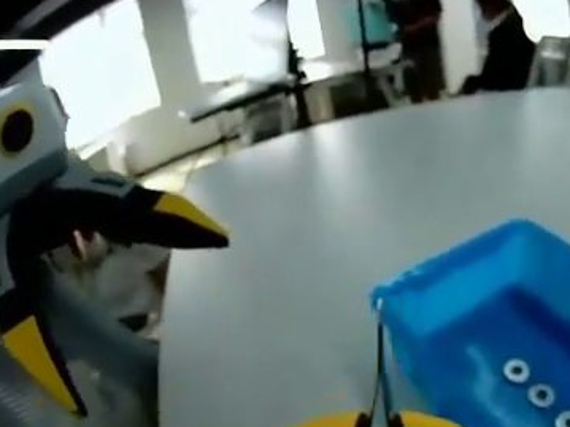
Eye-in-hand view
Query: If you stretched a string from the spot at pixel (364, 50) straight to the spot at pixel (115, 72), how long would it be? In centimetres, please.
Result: Approx. 351.8 centimetres
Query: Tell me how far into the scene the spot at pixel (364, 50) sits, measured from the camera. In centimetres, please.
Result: Approx. 176.8 centimetres
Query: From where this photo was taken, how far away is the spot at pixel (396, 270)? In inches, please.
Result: Approx. 10.2 inches
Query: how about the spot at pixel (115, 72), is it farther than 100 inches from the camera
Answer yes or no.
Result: Yes
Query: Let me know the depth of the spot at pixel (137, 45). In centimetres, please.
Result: Approx. 369.1 centimetres
